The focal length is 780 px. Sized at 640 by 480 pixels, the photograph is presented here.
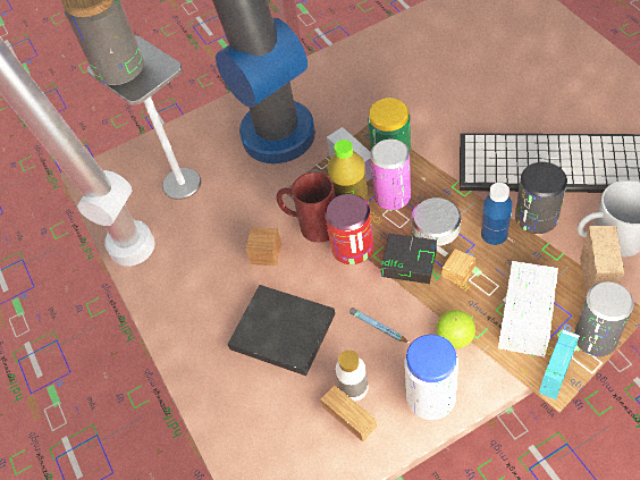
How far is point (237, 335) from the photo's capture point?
1.259 metres

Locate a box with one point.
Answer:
(281, 329)

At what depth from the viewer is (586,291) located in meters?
1.241

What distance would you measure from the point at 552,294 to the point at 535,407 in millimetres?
855

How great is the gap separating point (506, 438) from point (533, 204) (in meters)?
0.857

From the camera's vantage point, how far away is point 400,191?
1.347 meters

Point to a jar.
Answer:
(389,121)

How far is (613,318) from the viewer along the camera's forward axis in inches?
42.82

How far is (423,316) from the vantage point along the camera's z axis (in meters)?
1.263

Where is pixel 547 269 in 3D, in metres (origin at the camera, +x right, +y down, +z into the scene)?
(0.358, 0.046, 1.213)

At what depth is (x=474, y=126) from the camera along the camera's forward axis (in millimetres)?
1485

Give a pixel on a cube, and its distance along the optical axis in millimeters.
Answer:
(263, 246), 1322 millimeters

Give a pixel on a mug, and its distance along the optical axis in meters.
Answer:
(310, 212), 1.300 meters

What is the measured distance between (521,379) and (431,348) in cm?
19.9

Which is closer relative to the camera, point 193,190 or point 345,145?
point 345,145

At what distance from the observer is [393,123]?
53.95 inches

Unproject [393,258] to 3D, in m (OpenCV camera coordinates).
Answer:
(0.122, 0.030, 1.298)

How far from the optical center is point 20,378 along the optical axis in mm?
2171

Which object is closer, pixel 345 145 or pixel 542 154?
pixel 345 145

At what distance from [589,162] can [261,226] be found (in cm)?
59.8
